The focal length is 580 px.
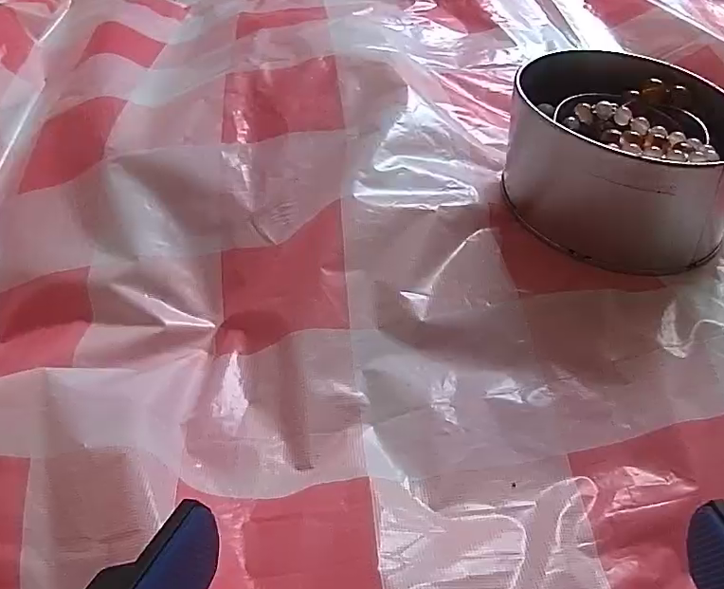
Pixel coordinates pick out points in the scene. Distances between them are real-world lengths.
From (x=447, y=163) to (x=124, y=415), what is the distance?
0.156m

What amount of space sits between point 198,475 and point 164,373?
1.88 inches

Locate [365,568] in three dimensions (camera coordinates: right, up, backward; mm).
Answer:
(-1, -67, -133)

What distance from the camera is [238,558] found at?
0.444 feet

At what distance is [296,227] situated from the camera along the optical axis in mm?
223

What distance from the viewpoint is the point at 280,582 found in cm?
13.0

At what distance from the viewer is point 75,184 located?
24.9 cm

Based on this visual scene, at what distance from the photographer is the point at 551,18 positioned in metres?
0.340

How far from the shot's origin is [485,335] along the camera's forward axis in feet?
0.595

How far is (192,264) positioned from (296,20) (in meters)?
0.186

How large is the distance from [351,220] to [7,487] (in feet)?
0.488

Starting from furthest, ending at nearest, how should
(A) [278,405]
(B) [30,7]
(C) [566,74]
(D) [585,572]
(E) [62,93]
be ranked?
(B) [30,7], (E) [62,93], (C) [566,74], (A) [278,405], (D) [585,572]

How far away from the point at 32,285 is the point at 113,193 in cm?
5.3

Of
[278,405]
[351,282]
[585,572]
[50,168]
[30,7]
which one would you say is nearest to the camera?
[585,572]

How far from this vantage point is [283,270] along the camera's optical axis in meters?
0.213

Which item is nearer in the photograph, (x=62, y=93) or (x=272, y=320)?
(x=272, y=320)

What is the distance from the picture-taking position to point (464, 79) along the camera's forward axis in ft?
0.948

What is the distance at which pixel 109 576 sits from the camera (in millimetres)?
84

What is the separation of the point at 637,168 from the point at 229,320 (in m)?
0.150

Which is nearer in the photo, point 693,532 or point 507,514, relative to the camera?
point 693,532

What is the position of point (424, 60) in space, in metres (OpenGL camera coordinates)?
(0.030, 0.125, -0.293)

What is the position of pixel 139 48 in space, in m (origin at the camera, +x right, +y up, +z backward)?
(-0.149, 0.161, -0.341)

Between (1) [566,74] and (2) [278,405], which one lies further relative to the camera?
(1) [566,74]
